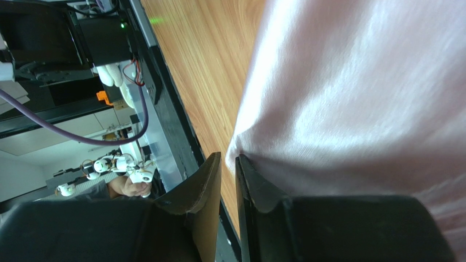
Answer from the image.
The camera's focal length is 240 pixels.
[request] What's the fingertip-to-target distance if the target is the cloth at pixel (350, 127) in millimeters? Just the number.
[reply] 84
